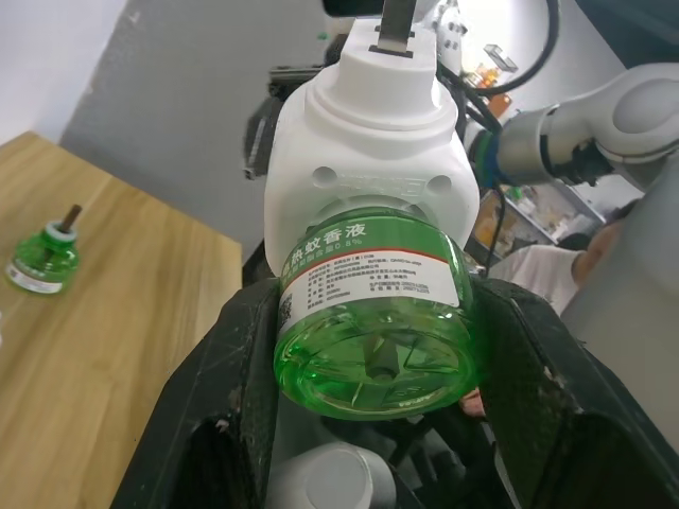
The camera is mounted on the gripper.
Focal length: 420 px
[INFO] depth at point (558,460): 61mm
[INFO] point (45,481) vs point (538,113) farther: Point (538,113)
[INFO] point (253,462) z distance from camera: 62mm
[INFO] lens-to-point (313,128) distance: 94mm
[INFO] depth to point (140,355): 384mm
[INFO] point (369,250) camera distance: 78mm
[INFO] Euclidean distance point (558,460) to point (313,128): 77mm
